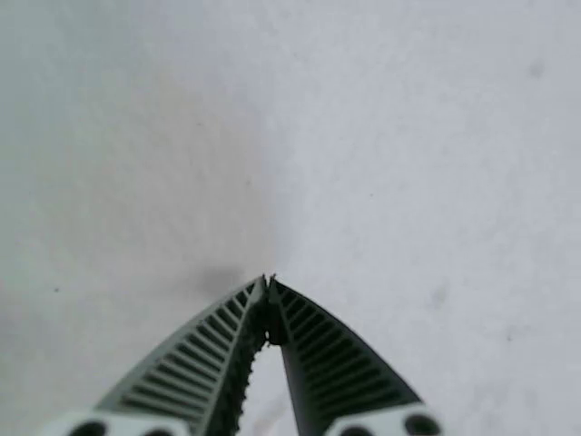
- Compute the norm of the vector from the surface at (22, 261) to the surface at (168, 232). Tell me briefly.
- The surface at (22, 261) and the surface at (168, 232) sit about 4.4 centimeters from each other.
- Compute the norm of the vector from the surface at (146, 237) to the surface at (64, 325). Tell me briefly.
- The surface at (146, 237) and the surface at (64, 325) sit about 3.8 centimeters from each other.
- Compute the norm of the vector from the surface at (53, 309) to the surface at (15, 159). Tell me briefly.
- The surface at (53, 309) and the surface at (15, 159) sit about 4.6 centimeters from each other.
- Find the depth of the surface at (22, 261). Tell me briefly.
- The camera sees the surface at (22, 261) at a depth of 12.3 centimeters.
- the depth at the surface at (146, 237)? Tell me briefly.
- Seen from the camera, the surface at (146, 237) lies at a depth of 12.5 centimeters.
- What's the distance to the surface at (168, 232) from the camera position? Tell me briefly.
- The surface at (168, 232) has a depth from the camera of 12.5 centimeters.
